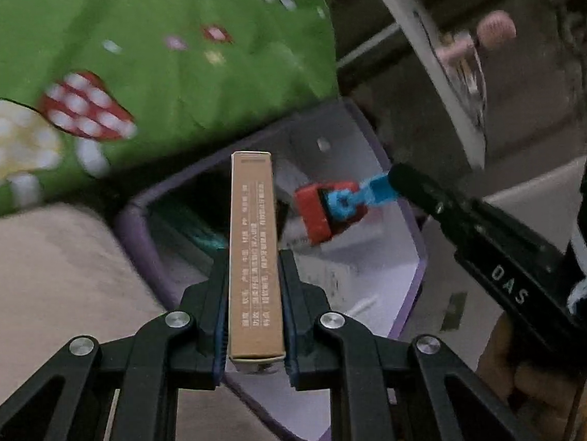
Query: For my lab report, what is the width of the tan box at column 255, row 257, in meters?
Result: 0.015 m.
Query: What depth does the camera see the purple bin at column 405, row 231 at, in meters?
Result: 0.381 m.
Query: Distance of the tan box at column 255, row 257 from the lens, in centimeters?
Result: 9.5 cm.
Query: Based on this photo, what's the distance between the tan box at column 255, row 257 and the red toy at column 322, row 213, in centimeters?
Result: 9.4 cm.
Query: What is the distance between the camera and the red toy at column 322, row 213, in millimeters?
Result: 179 mm.
